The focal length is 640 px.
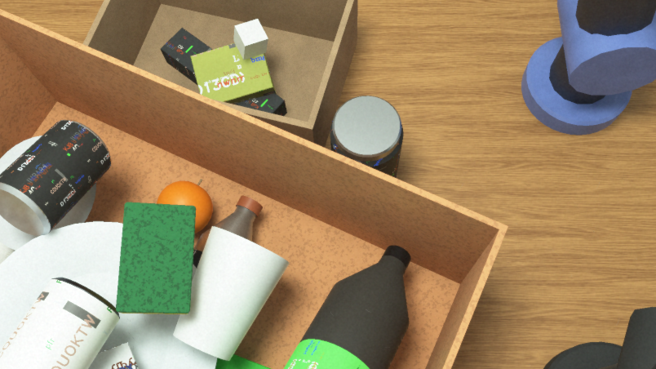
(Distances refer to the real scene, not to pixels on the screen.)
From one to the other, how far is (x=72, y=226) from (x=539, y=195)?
55.2 centimetres

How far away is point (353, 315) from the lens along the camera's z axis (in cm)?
61.6

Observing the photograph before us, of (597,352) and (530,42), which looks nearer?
(597,352)

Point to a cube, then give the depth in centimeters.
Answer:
(250, 39), 78.6 centimeters

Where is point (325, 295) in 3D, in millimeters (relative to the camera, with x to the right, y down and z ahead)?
(-3, 133, 770)

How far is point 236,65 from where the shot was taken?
0.819 m

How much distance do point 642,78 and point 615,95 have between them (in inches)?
3.67

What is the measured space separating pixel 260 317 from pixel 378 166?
0.758ft

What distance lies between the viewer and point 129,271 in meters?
0.593

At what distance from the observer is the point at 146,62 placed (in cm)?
89.8

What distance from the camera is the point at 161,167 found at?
838mm

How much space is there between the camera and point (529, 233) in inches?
31.22

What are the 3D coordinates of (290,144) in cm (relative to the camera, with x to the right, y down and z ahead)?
(-3.6, -3.9, 61.8)

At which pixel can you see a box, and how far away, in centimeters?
(232, 75), 81.7 centimeters

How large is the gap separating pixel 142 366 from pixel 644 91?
0.716 metres

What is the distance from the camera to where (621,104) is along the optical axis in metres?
0.815

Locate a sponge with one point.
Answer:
(156, 259)

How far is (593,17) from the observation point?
66.9cm

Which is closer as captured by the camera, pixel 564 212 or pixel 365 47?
pixel 564 212

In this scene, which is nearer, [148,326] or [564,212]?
[148,326]

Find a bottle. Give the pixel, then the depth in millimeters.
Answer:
[354,330], 605 millimeters
